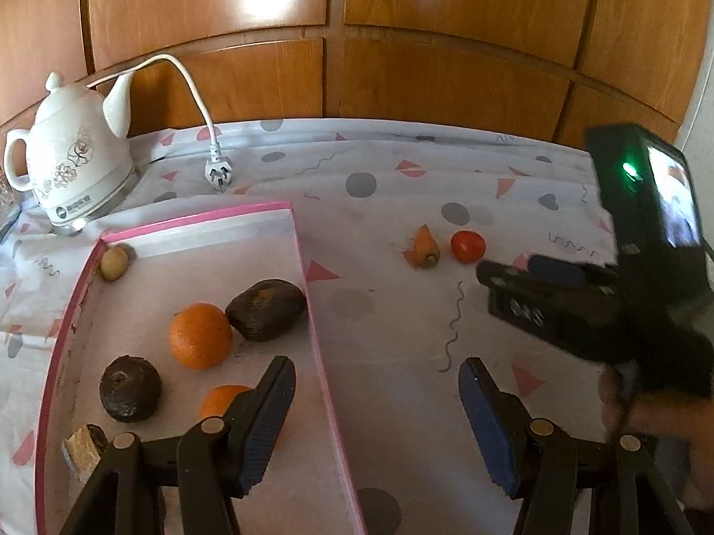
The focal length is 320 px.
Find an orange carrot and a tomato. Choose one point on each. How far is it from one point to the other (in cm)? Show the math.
Orange carrot: pixel (426, 250), depth: about 25.4 cm
Tomato: pixel (467, 245), depth: about 26.2 cm
Gap in the image plane: about 3.7 cm
Depth gap = 26.2 - 25.4 = 0.8 cm
Straight-line distance = sqrt(gap in the image plane^2 + depth gap^2) = sqrt(3.7^2 + 0.8^2) = 3.8 cm
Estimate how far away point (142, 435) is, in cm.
13.6
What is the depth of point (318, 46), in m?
0.339
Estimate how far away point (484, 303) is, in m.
0.242
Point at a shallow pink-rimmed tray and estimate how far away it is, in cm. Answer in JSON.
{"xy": [304, 534], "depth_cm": 11.6}
